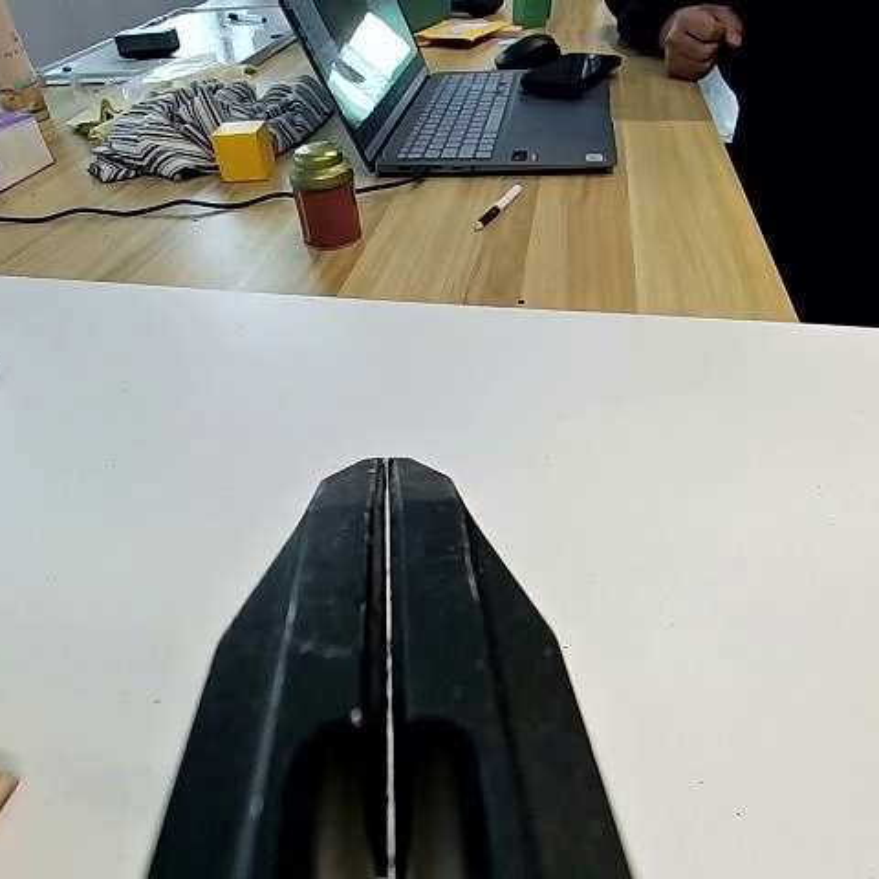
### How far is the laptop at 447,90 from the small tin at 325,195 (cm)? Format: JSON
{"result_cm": 40.7}

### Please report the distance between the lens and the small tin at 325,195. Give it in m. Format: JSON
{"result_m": 0.470}

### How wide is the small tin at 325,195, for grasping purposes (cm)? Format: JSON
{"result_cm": 5.2}

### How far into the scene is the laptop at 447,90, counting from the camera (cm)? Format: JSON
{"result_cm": 74.3}

